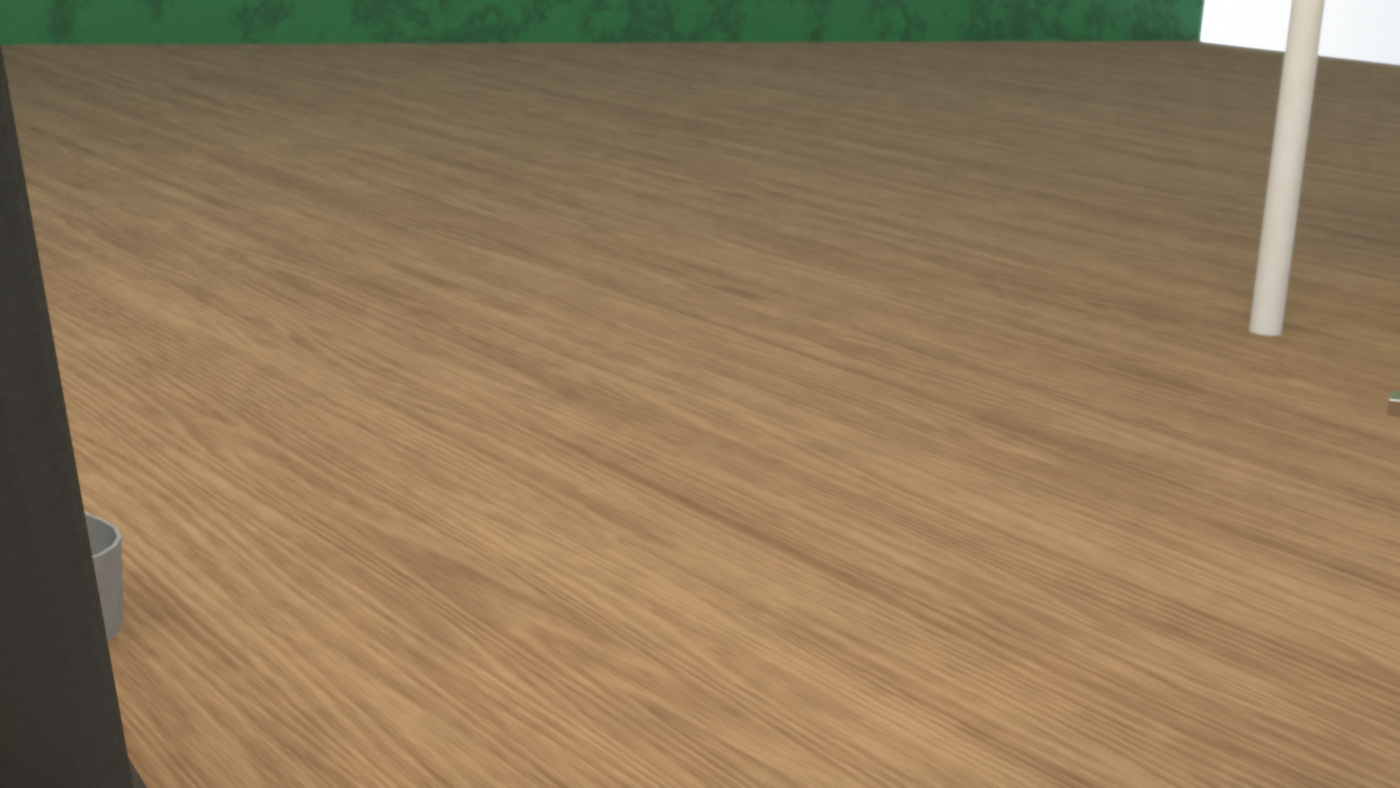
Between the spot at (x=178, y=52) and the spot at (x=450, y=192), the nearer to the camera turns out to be the spot at (x=450, y=192).
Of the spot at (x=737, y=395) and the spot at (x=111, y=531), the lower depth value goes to the spot at (x=111, y=531).
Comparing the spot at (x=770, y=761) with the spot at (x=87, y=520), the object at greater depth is the spot at (x=87, y=520).
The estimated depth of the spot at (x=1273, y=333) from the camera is 5.7 feet.
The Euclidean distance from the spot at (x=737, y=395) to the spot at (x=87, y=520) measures 1.9 feet.
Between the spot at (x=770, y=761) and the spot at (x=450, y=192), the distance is 4.9 feet.
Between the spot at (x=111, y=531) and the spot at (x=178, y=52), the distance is 9.5 feet.
